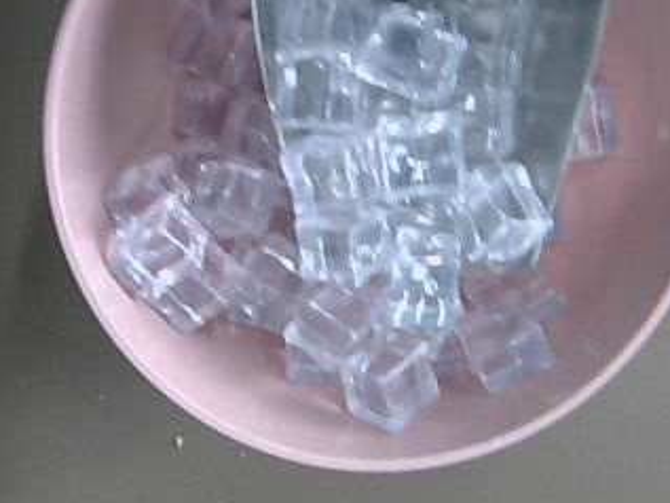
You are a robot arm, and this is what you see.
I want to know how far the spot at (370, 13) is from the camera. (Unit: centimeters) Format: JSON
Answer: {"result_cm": 28.9}
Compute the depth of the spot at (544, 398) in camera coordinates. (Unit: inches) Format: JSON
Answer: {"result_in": 12.4}
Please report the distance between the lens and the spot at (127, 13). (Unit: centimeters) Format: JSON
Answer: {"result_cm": 30.1}
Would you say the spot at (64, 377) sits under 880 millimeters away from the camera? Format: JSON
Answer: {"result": true}
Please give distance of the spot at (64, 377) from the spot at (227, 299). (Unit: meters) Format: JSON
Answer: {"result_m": 0.090}
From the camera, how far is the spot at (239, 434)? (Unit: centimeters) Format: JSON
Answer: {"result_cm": 28.8}
